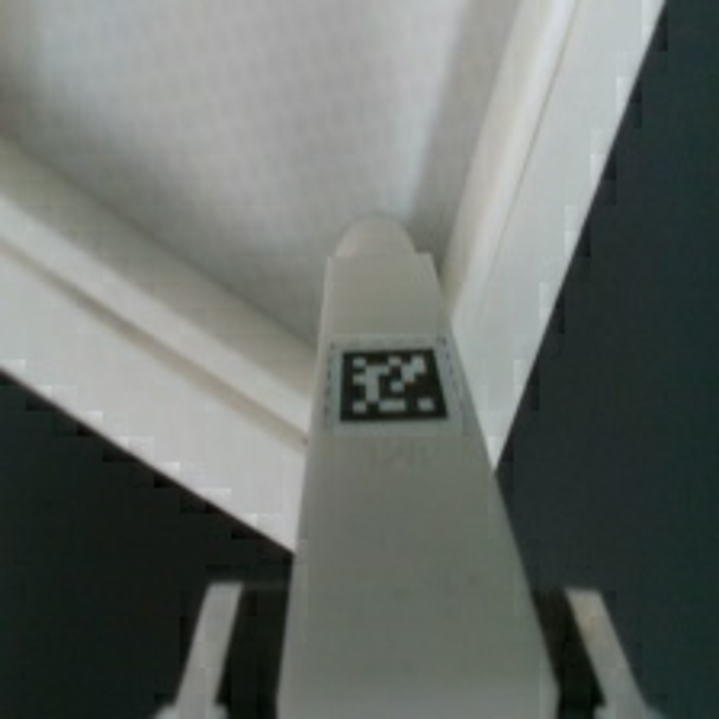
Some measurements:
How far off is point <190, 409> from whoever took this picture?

160 mm

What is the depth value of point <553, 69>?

142 mm

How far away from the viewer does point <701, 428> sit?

200 mm

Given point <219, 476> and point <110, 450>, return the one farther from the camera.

point <110, 450>

